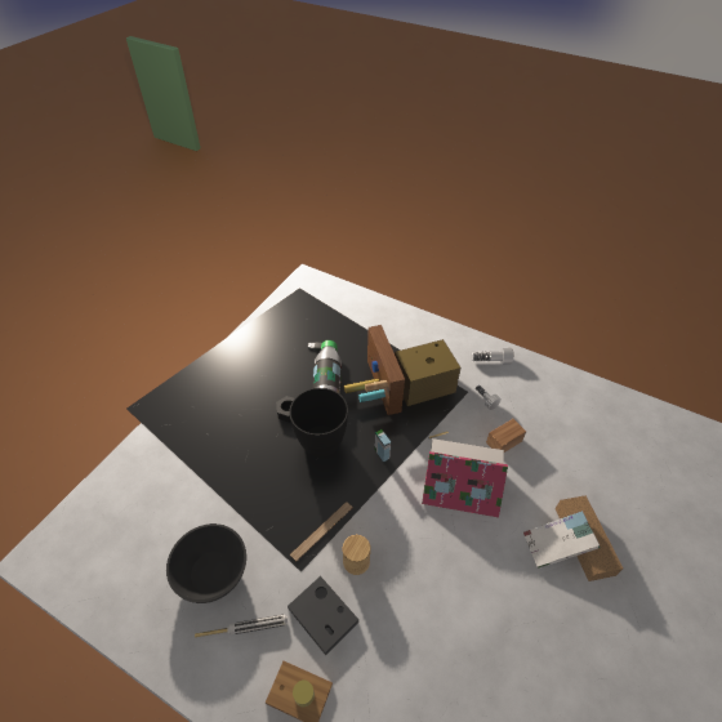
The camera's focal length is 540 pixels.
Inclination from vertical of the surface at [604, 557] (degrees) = 90
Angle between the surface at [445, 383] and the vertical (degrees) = 0
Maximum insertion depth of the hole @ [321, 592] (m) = 0.006
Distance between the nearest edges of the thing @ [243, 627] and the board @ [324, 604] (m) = 0.008
